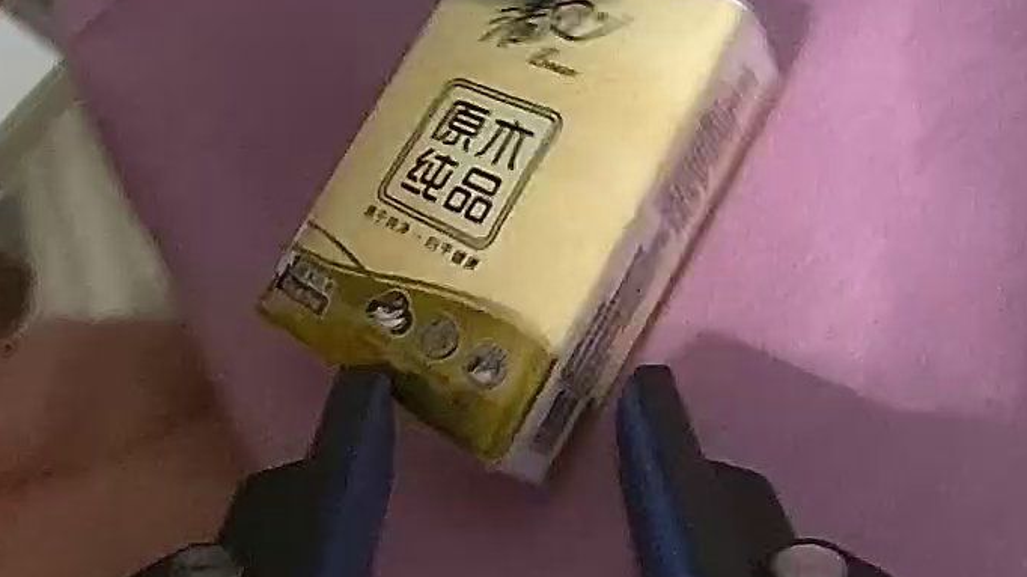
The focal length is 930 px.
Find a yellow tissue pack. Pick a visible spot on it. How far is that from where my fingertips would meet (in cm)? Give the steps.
Where the fingertips would meet: at (517, 412), depth ≈ 12.9 cm
Yellow tissue pack: at (521, 193), depth ≈ 12.5 cm
Forward = object depth − fingertip depth = 12.5 − 12.9 = -0.4 cm
Right of the fingertips ≈ 0.1 cm
Down from the fingertips ≈ -3.2 cm
Total distance = √(forward² + right² + down²) = √((-0.4)² + 0.1² + (-3.2)²) = 3.2 cm
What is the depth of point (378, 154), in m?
0.14
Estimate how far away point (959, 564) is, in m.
0.10
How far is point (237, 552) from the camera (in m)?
0.08
